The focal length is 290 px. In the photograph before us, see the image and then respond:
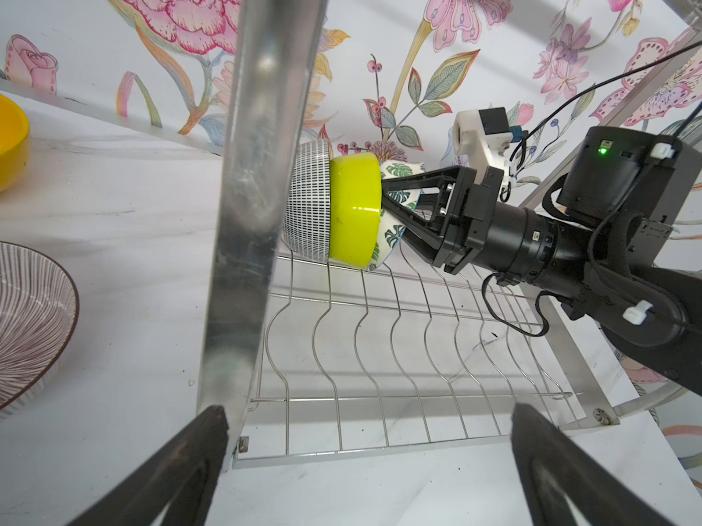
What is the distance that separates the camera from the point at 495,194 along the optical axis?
21.6 cm

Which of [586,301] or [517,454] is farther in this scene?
[586,301]

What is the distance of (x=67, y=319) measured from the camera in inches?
7.73

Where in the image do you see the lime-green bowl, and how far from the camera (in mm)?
[354,209], 261 mm

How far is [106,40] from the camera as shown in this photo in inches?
14.06

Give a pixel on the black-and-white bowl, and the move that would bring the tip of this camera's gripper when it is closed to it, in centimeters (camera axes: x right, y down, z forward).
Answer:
(308, 205), offset (-4.0, -9.3, 15.0)

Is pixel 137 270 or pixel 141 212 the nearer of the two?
pixel 137 270

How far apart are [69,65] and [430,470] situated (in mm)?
580

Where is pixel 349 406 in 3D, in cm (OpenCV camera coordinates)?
(0.0, 12.2, 27.4)

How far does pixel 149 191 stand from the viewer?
334 mm

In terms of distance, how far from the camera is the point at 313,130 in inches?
17.52

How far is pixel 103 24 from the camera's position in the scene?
34.6cm

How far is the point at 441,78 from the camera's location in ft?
1.33

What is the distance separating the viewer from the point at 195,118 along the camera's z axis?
0.42m

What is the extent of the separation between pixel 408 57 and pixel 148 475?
1.483 feet

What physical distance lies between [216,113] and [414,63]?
0.28 m

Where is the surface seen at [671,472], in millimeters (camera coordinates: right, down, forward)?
(419, 256, 364)

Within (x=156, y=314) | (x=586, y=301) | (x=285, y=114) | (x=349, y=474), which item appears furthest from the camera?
(x=156, y=314)

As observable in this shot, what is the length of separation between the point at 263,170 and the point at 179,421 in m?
0.21
